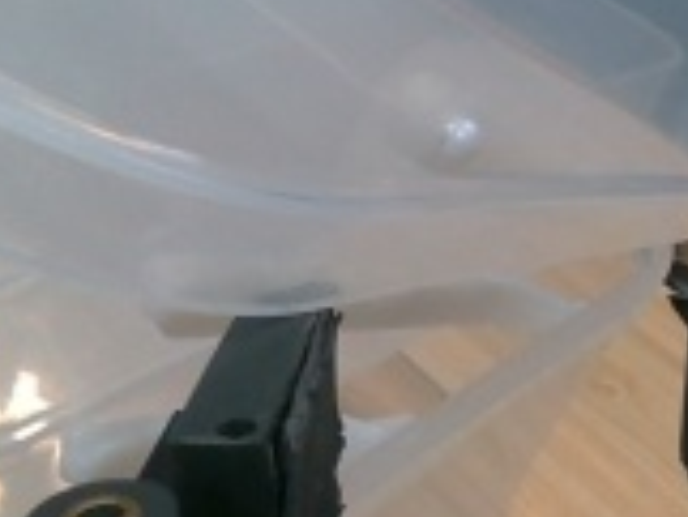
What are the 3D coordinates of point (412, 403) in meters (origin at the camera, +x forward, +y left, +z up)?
(0.288, -0.022, -0.045)

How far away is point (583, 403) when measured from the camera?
307mm

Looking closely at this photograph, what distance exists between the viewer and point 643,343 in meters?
0.334

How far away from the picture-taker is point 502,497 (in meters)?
0.252

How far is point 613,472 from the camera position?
28.6 centimetres

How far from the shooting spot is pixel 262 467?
0.235ft

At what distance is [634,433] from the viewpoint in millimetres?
301

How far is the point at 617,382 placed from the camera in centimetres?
31.8

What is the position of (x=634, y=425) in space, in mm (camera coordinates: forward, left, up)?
(304, -98, -56)

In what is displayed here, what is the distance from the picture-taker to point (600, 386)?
0.314 m

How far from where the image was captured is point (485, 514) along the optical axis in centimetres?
24.9
